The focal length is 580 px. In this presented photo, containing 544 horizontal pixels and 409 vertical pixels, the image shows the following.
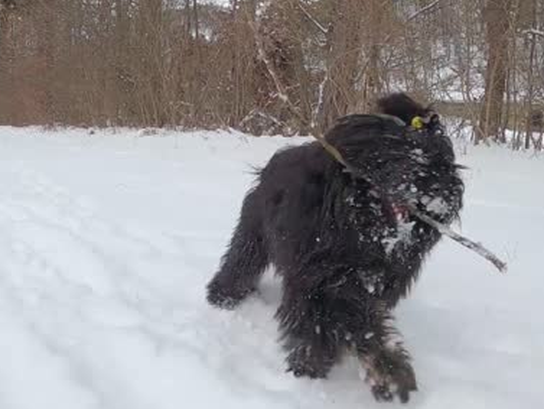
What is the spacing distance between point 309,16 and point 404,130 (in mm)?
7899

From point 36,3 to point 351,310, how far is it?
15.8 metres

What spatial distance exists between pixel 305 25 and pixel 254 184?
285 inches

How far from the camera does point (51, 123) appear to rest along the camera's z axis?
50.5 feet

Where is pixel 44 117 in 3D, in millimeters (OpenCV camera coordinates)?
(-6303, -2394, 15768)

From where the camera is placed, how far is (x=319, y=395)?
6.94 ft

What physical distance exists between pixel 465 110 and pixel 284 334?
23.6 ft

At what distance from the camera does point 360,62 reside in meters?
8.74

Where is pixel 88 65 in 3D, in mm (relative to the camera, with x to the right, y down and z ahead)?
(-4397, -3322, 13770)

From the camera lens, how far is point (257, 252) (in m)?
2.89

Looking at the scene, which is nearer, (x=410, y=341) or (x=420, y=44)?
(x=410, y=341)

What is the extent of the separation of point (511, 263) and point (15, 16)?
678 inches

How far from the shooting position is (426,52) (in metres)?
8.71

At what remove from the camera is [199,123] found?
11.6m

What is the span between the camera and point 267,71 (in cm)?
1042

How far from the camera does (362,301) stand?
7.14 ft

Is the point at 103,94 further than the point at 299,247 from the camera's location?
Yes

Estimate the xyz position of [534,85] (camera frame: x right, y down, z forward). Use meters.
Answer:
(3.66, -1.65, 8.48)

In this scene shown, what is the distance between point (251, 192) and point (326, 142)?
2.57ft

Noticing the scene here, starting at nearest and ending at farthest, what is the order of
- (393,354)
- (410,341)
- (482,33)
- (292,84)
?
(393,354)
(410,341)
(482,33)
(292,84)

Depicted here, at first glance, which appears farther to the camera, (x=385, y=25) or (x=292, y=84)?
(x=292, y=84)

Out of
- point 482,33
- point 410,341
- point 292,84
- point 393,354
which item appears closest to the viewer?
point 393,354

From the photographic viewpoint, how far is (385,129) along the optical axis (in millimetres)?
2120
